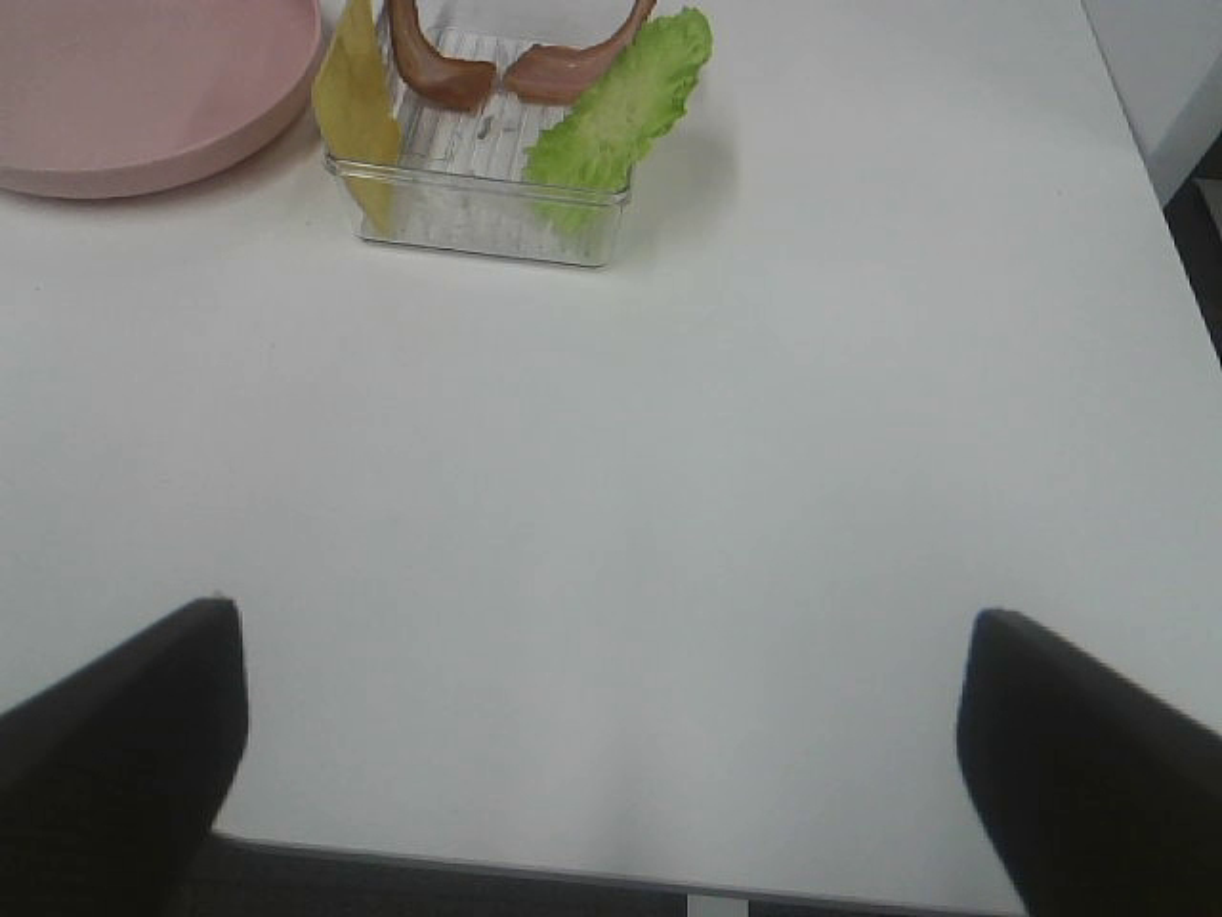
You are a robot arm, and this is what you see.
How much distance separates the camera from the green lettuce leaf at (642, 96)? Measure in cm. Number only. 43.0
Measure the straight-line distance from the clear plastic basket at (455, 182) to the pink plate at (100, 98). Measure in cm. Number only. 20.7
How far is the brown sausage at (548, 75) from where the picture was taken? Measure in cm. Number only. 51.6
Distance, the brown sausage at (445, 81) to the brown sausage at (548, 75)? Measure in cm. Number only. 5.6
